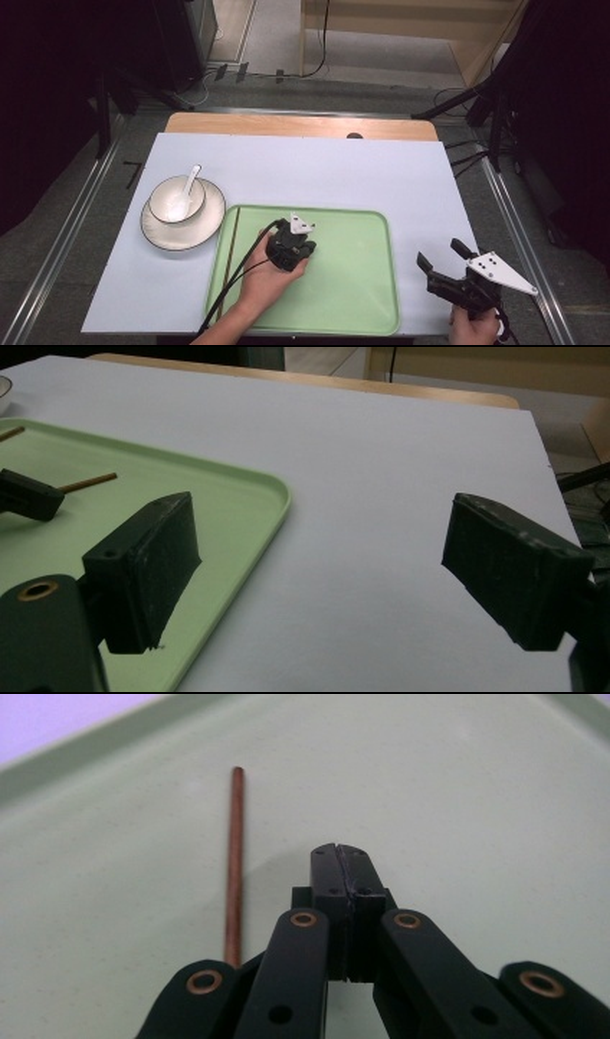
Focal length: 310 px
At what distance from the camera does the point at (170, 753) appear?

approximately 123 millimetres

Does the point at (311, 926) fall at a range of less than 200 millimetres from the camera? Yes or no?

yes

What's the 3D distance the point at (134, 854) to the brown chopstick near (235, 859)?

approximately 34 millimetres

How far away from the viewer does the brown chopstick near (235, 859) sit?

approximately 112 millimetres

Checking: how far is the point at (163, 787) from my camera right now?

approximately 118 millimetres

Taking depth into account, what's the distance between the point at (170, 753) and the point at (249, 841)?

approximately 49 millimetres

